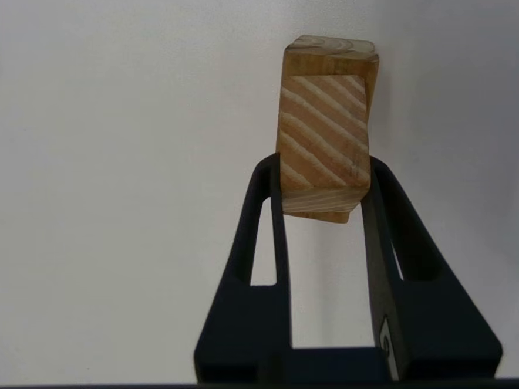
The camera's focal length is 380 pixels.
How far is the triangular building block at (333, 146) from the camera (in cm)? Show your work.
Physical span ≈ 2.6 cm
Edges: (278, 150), (367, 145)
Span in the image = sqrt((367 - 278)^2 + (150 - 145)^2) = 89 px
Distance = focal length * physical span / span in the image = 380 * 2.6 / 89 = 11.1 cm
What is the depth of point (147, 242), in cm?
22.6
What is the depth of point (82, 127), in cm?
19.7
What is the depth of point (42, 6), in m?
0.170
